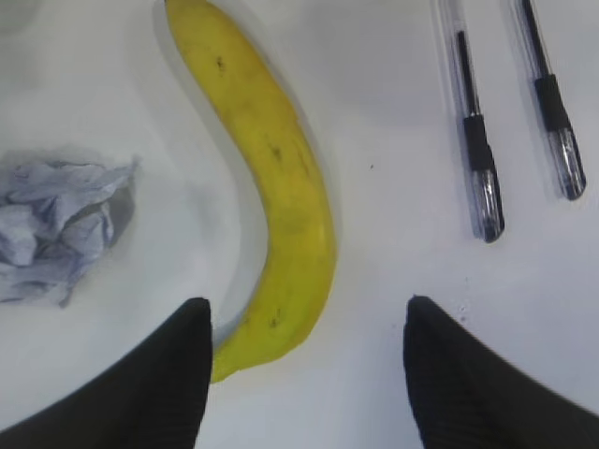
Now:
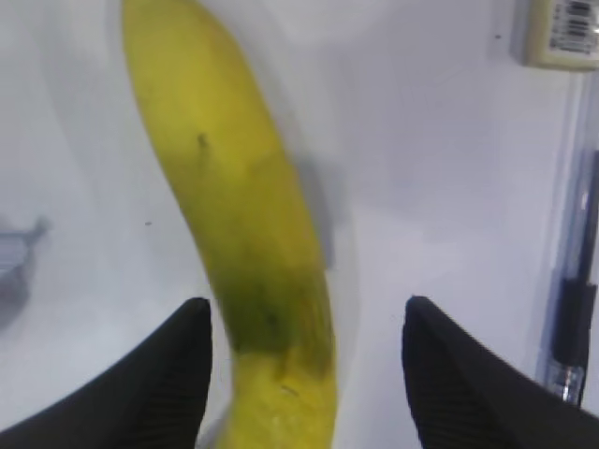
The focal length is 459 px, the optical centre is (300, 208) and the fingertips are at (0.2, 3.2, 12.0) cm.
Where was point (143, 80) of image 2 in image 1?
[183, 42]
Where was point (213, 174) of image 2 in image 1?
[229, 79]
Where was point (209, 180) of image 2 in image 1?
[227, 83]
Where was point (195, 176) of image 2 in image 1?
[219, 82]
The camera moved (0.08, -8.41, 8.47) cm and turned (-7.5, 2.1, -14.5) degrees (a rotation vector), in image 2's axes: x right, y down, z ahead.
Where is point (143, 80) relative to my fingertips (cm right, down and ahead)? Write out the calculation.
In image 1: (183, 42)
Lens distortion: small
Without the rotation = (183, 42) rotated by (7.5, -2.1, 14.5) degrees = (214, -60)
Disparity in y = -60 - 80 = -140 px
Pixels from centre = -60 - 208 = -268 px
Depth = (focal length * move down - pixels from centre * move ahead) / disparity = (459 * (-8.41) - (-268) * 8.47) / (-140) = (-3860.19 - (-2269.96)) / (-140) = -1590.23 / (-140) = 11.4 cm
Right of the camera = (x - centre x) * depth / focal length = (143 - 300) * 11.4 / 459 = -3.9 cm
Down from the camera = (y - centre y) * depth / focal length = (80 - 208) * 11.4 / 459 = -3.2 cm
From the fingertips = (right, down, depth) - fingertips = (-3.9, -3.2, 11.4) - (0.2, 3.2, 12.0) = (-4.1, -6.4, -0.6) cm
Between the fingers? no
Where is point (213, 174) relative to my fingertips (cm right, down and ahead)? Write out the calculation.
In image 1: (229, 79)
Lens distortion: small
Without the rotation = (229, 79) rotated by (7.5, -2.1, 14.5) degrees = (252, -6)
Disparity in y = -6 - 174 = -180 px
Pixels from centre = -6 - 208 = -214 px
Depth = (focal length * move down - pixels from centre * move ahead) / disparity = (459 * (-8.41) - (-214) * 8.47) / (-180) = (-3860.19 - (-1812.58)) / (-180) = -2047.61 / (-180) = 11.4 cm
Right of the camera = (x - centre x) * depth / focal length = (213 - 300) * 11.4 / 459 = -2.2 cm
Down from the camera = (y - centre y) * depth / focal length = (174 - 208) * 11.4 / 459 = -0.8 cm
From the fingertips = (right, down, depth) - fingertips = (-2.2, -0.8, 11.4) - (0.2, 3.2, 12.0) = (-2.4, -4.0, -0.6) cm
Between the fingers? no
